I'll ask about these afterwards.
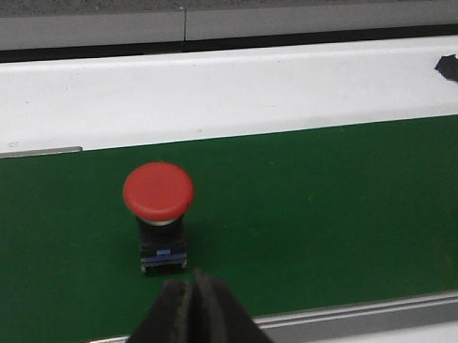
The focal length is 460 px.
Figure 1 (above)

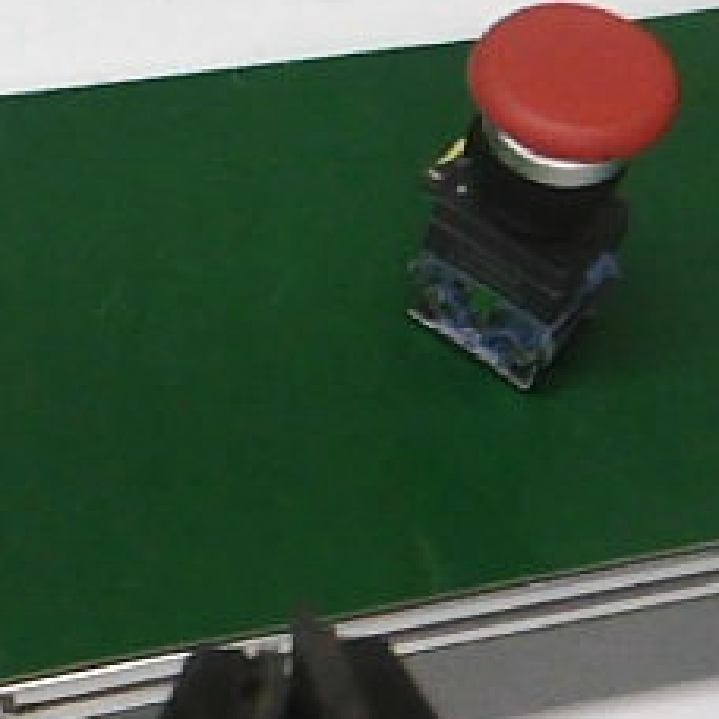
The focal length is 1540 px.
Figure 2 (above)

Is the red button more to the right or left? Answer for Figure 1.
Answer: Left
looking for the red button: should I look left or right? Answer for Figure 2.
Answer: Right
